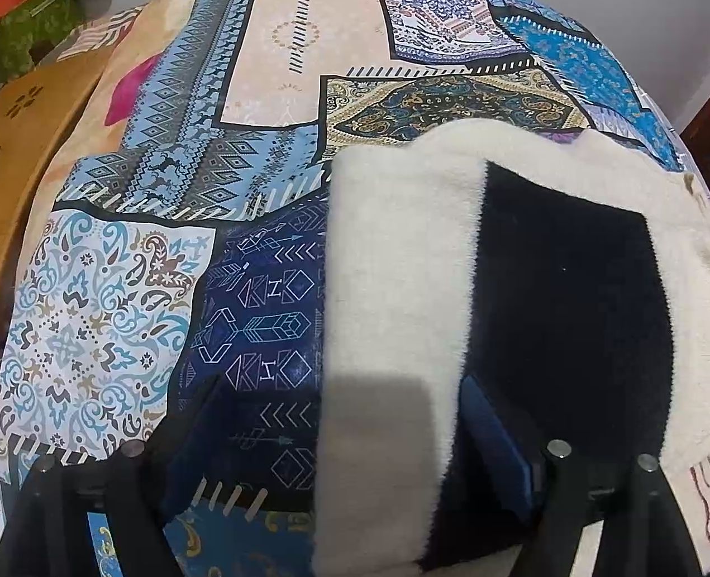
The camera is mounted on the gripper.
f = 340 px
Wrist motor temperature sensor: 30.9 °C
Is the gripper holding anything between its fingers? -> No, nothing is visibly held
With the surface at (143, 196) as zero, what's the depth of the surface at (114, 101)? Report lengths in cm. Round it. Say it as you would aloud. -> six centimetres
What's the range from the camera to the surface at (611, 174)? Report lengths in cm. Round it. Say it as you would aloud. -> sixteen centimetres
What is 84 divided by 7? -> 12
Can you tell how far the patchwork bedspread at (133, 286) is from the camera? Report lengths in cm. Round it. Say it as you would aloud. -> sixteen centimetres
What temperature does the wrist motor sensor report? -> 30.9 °C
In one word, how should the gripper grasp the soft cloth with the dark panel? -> Gently
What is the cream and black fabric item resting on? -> It is resting on a patterned patchwork bedspread.
